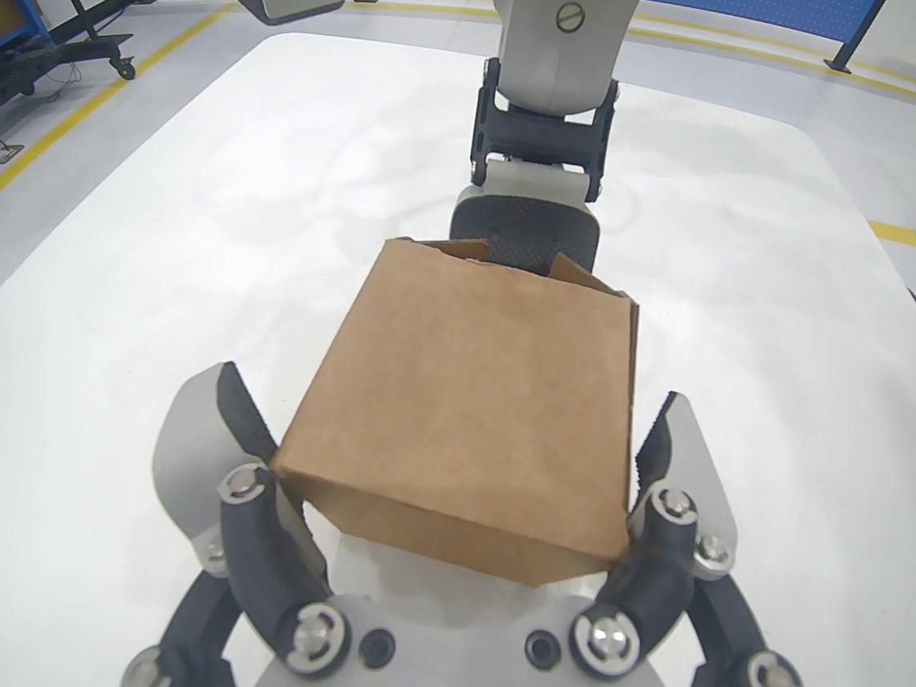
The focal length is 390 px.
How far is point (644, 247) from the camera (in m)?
0.260
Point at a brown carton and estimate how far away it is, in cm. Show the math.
Location: (461, 421)
Opposite edges: (325, 358), (629, 444)
Apparent span = sqrt((629 - 325)**2 + (444 - 358)**2) = 316 px
True span ~ 7.7 cm
Distance = focal length * true span / apparent span = 390 * 7.7 / 316 = 9.5 cm
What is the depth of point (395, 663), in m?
0.056
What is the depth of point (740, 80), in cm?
186.9
